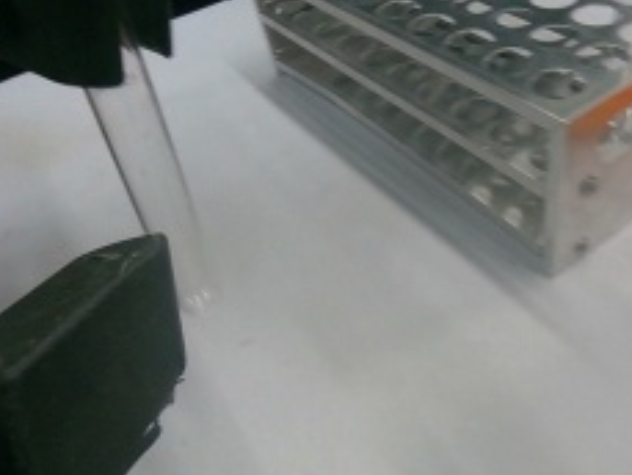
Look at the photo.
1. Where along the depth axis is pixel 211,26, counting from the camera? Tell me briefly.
The scene depth at pixel 211,26 is 18.7 in.
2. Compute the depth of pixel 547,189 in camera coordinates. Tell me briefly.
The z-distance from the camera to pixel 547,189 is 8.0 in.
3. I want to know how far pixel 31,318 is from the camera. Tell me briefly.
From the lens, pixel 31,318 is about 2.8 in away.
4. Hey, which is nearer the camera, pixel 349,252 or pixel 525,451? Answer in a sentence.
Comparing pixel 349,252 and pixel 525,451, the smaller distance from the camera belongs to pixel 525,451.
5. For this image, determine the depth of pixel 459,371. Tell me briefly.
In camera coordinates, pixel 459,371 has a depth of 8.2 in.
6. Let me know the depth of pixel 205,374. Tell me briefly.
Pixel 205,374 has a depth from the camera of 9.3 in.
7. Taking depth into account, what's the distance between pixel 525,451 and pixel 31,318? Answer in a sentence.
The real-world distance between pixel 525,451 and pixel 31,318 is approximately 6.3 in.
